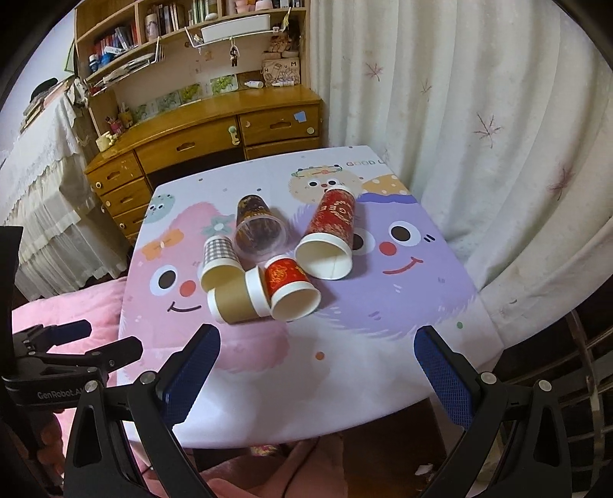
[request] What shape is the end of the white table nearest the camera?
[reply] Rounded, like a curved edge
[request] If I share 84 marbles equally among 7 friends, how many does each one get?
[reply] Each friend gets 12 marbles.
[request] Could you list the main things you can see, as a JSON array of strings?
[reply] ["paper cups", "white table with cartoon faces", "wooden desk with drawers", "shelves", "curtain", "black gripper"]
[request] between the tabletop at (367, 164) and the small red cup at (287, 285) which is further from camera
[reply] tabletop
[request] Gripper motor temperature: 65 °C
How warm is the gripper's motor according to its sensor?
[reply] The gripper motor is at 65 °C.
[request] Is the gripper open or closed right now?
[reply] Open
